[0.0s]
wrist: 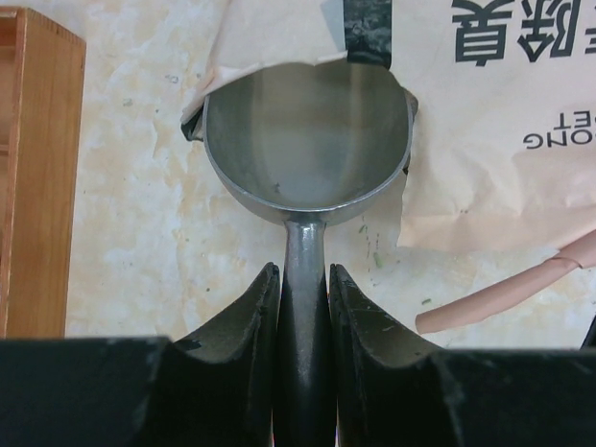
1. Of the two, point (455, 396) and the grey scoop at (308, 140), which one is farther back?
grey scoop at (308, 140)
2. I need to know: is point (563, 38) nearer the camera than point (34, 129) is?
Yep.
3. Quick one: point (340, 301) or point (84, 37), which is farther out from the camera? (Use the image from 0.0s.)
point (84, 37)
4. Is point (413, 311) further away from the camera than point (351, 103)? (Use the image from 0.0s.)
Yep.
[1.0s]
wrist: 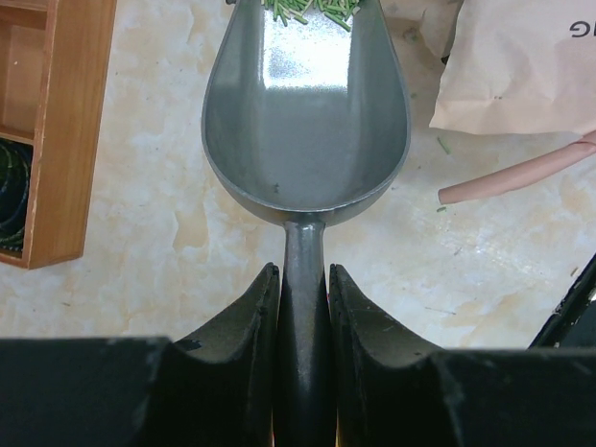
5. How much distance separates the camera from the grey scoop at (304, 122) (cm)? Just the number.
17.4
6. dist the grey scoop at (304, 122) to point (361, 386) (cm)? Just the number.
13.0
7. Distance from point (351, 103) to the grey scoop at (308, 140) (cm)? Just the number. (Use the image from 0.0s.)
2.7
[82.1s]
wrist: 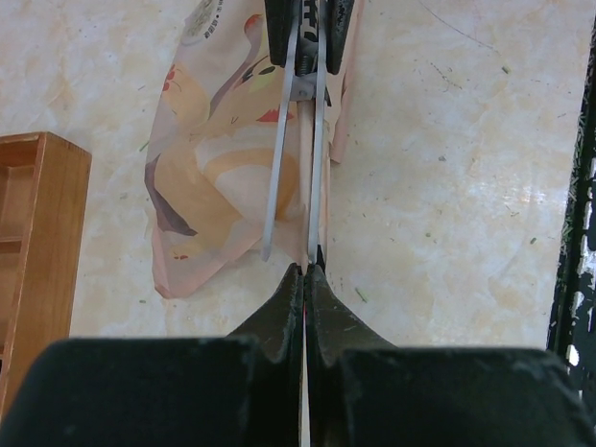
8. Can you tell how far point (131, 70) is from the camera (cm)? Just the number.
35.8
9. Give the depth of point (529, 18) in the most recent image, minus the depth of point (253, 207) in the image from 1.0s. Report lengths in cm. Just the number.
14.8
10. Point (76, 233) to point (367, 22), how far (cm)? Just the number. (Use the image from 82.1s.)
30.5
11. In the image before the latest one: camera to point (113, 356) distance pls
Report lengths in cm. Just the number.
3.3
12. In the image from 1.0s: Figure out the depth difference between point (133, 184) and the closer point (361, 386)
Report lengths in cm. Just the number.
22.1
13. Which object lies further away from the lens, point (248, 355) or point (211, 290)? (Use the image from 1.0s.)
point (211, 290)
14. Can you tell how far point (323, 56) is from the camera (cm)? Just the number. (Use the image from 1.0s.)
17.8
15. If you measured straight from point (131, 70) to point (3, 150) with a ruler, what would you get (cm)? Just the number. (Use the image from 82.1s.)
13.0
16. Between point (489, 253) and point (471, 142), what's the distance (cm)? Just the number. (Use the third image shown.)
8.2
